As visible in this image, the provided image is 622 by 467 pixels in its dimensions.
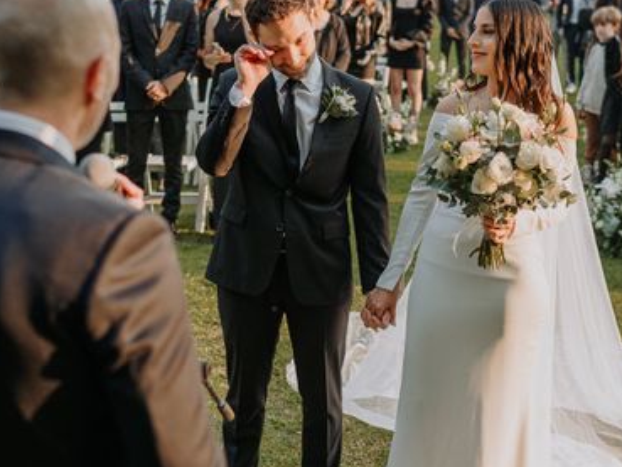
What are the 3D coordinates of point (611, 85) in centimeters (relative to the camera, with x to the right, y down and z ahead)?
(314, -155, 1322)

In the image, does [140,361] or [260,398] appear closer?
[140,361]

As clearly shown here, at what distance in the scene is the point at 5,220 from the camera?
2.10m

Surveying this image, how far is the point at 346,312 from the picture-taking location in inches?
205

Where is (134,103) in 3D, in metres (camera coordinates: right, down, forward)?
(-1.61, -1.18, 11.42)

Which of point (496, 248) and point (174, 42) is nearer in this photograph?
point (496, 248)

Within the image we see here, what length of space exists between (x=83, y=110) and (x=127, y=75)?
9.24m

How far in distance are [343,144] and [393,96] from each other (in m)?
13.3

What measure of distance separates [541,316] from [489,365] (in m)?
0.31

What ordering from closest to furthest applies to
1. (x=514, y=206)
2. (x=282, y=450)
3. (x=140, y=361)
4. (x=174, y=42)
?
(x=140, y=361) → (x=514, y=206) → (x=282, y=450) → (x=174, y=42)

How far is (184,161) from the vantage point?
40.3 feet

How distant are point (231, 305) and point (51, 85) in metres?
3.06

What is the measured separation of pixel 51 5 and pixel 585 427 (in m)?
4.94

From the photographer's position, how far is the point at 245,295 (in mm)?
5172

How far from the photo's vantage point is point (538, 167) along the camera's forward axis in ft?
15.9

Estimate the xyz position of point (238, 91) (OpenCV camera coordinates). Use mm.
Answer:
(-276, -539, 4781)

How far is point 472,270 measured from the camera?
512 centimetres

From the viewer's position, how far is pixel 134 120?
11.5 metres

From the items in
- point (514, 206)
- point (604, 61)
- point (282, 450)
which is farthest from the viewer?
point (604, 61)

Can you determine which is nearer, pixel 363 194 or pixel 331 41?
pixel 363 194

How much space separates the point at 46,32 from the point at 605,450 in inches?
194

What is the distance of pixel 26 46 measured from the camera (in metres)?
2.18

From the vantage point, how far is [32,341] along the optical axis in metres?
2.13
